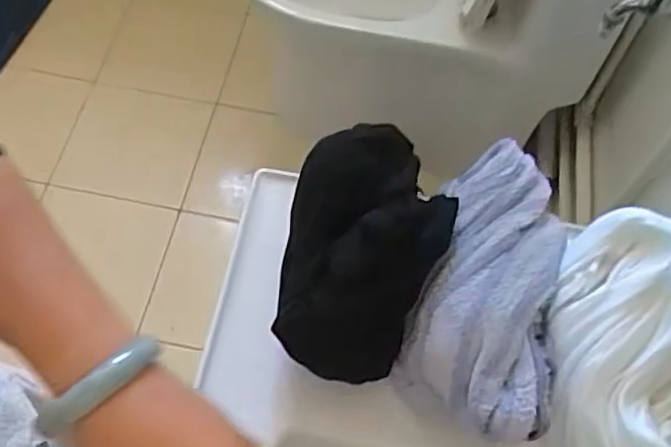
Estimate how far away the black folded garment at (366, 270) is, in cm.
42.0
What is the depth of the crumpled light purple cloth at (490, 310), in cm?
41.4
